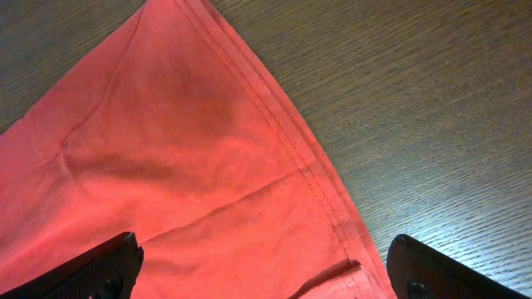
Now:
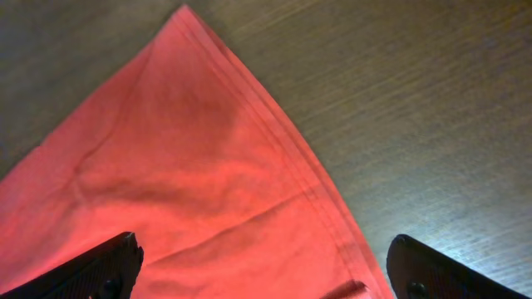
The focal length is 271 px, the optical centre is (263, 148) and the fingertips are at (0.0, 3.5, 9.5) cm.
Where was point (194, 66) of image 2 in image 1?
[187, 36]
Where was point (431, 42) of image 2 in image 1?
[431, 12]
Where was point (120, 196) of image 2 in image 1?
[110, 172]
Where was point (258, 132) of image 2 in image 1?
[253, 107]
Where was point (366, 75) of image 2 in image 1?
[362, 47]
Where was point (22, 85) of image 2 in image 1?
out of view
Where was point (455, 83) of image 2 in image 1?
[454, 56]
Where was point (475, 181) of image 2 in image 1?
[473, 157]
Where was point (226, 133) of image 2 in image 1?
[219, 107]
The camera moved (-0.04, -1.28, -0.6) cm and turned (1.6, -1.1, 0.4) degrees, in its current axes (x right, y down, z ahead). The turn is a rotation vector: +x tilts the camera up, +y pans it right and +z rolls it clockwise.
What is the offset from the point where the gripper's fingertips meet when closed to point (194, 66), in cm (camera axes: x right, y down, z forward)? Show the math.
In image 1: (187, 36)
Lens distortion: small
With the camera's turn undone = (187, 36) rotated by (-1.6, 1.1, -0.4) degrees = (193, 46)
Shift in y = 46 − 66 = -20 px
Pixels from centre = 46 − 148 = -102 px
Depth = (focal length × move down − pixels from centre × move ahead) / shift = (271 × (-1.28) − (-102) × (-0.6)) / (-20) = (-346.88 − 61.2) / (-20) = -408.08 / (-20) = 20.4 cm
Right of the camera = (x − centre x) × depth / focal length = (194 − 263) × 20.4 / 271 = -5.2 cm
Down from the camera = (y − centre y) × depth / focal length = (66 − 148) × 20.4 / 271 = -6.2 cm
Offset = (right, down, depth) − fingertips = (-5.2, -6.2, 20.4) − (0.0, 3.5, 9.5) = (-5.2, -9.7, 10.9) cm
If I closed now, would that point be between the fingertips? no
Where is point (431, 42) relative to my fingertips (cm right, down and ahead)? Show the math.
In image 1: (431, 12)
Lens distortion: small
With the camera's turn undone = (431, 12) rotated by (-1.6, 1.1, -0.4) degrees = (435, 19)
Shift in y = 19 − 42 = -23 px
Pixels from centre = 19 − 148 = -129 px
Depth = (focal length × move down − pixels from centre × move ahead) / shift = (271 × (-1.28) − (-129) × (-0.6)) / (-23) = (-346.88 − 77.4) / (-23) = -424.28 / (-23) = 18.4 cm
Right of the camera ≈ 11.6 cm
Down from the camera ≈ -7.3 cm
Offset = (right, down, depth) − fingertips = (11.6, -7.3, 18.4) − (0.0, 3.5, 9.5) = (11.6, -10.8, 8.9) cm
If I closed now, would that point be between the fingertips? no
